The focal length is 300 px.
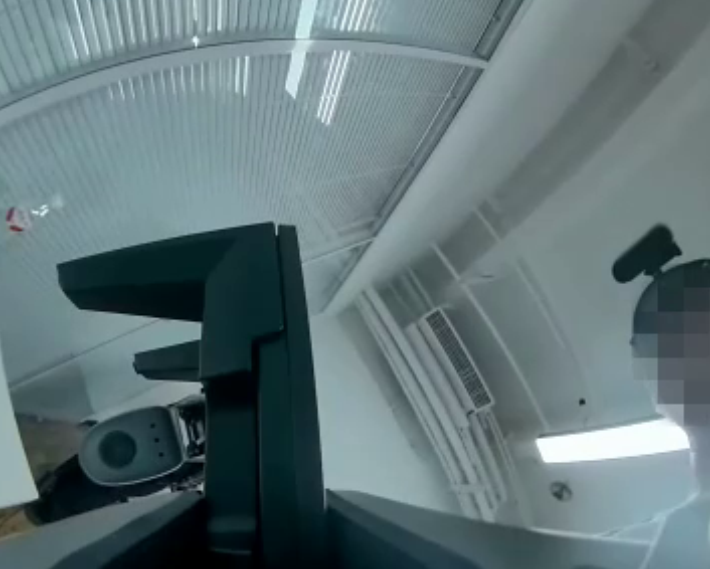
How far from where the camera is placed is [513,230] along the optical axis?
2.36 m

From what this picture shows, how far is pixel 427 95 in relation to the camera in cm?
123.5

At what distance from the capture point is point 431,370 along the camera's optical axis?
279.9cm

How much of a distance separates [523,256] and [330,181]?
1.70 meters

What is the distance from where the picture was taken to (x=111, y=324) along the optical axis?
1.10 meters

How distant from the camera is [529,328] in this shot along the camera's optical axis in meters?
2.43

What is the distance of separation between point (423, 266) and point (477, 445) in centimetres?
173.0

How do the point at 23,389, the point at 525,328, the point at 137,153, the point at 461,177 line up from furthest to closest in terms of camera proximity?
the point at 525,328
the point at 461,177
the point at 23,389
the point at 137,153

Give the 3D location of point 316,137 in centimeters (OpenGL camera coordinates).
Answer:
(-11.2, 52.4, -107.2)

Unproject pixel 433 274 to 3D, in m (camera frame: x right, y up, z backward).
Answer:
(0.721, 0.099, -2.948)

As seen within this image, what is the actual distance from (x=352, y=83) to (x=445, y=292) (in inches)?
87.29

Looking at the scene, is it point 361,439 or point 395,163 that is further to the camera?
point 361,439

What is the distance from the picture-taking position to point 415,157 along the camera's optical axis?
1.56m

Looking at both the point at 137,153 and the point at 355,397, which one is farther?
the point at 355,397

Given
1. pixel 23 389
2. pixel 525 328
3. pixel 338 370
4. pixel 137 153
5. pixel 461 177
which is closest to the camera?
pixel 137 153

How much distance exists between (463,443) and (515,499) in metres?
0.93

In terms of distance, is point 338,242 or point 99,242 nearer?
point 99,242

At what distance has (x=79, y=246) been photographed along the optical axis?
69.6cm

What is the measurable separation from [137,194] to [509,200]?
2.39m

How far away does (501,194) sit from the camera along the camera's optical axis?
2350mm

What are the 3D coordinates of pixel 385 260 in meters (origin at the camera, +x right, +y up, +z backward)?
(0.239, 0.191, -2.526)

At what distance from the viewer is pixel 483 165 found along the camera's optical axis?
81.07 inches

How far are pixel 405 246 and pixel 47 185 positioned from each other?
7.502 feet
